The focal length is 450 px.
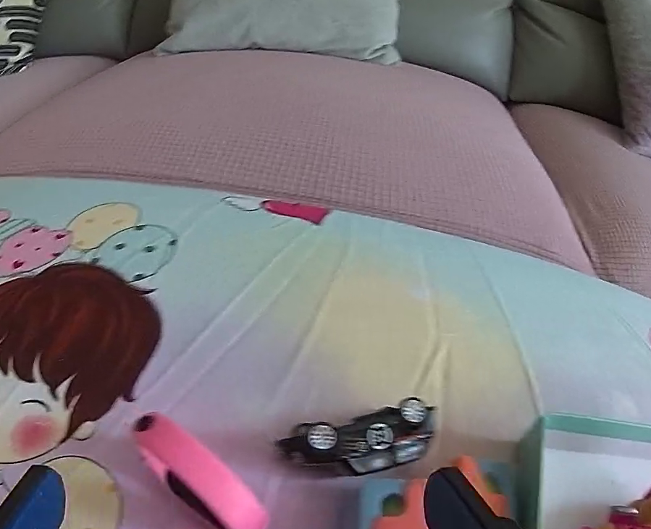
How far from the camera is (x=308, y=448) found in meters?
0.170

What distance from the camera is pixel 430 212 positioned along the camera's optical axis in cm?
38.8

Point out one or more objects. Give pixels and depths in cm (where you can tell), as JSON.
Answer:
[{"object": "upturned black toy car", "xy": [360, 438], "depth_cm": 17.7}, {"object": "pink band", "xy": [200, 489]}]

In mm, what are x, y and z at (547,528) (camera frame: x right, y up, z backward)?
(118, -121, -174)

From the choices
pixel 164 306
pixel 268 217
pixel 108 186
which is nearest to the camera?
pixel 164 306

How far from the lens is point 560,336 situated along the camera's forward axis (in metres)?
0.273

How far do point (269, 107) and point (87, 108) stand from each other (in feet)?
0.803

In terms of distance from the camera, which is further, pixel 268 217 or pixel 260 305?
pixel 268 217

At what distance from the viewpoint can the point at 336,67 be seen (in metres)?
0.629

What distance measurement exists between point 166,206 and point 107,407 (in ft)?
0.595

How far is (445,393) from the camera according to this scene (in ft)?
0.754

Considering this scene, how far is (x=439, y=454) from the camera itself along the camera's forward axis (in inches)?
8.01

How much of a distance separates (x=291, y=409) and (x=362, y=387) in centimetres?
4.0

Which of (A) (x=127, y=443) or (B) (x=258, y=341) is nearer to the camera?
(A) (x=127, y=443)

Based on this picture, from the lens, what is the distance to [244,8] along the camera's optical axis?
2.112 ft

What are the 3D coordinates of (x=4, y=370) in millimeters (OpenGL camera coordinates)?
(-181, -55, -200)

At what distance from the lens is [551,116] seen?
72.4 cm

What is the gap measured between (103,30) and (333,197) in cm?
80.5
